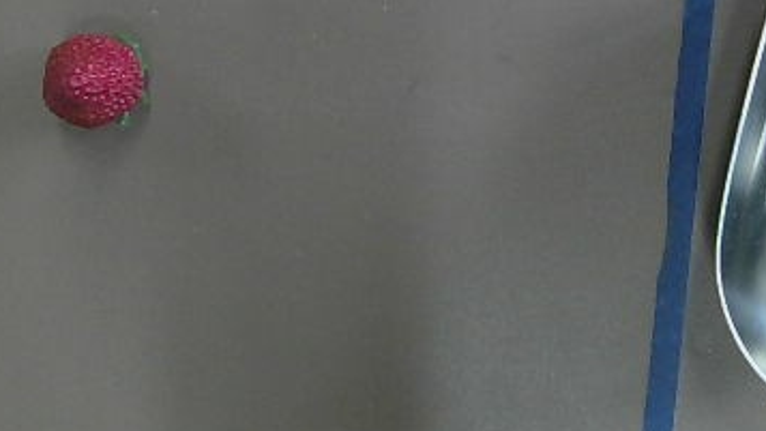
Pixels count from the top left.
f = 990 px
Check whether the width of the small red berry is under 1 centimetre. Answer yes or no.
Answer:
no
